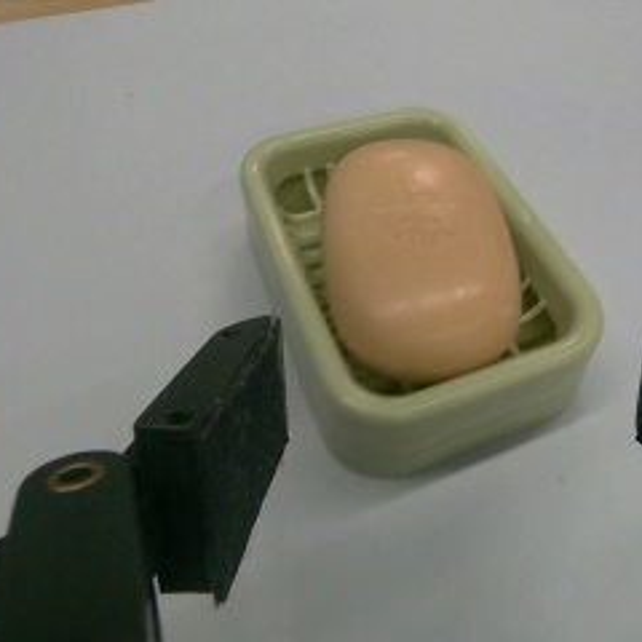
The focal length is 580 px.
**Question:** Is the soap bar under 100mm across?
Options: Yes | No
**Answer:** Yes

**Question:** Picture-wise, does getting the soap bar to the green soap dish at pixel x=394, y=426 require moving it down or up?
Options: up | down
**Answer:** down

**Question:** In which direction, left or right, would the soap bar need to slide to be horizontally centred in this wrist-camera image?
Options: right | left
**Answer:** left

